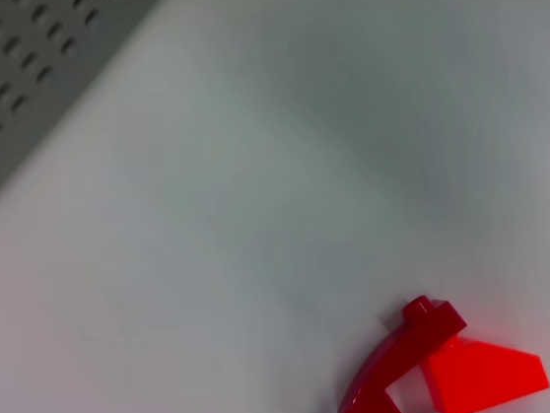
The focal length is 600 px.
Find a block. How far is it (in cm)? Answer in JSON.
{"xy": [450, 372], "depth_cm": 17.8}
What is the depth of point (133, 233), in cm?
19.4
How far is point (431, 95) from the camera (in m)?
0.200
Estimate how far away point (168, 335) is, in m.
0.189
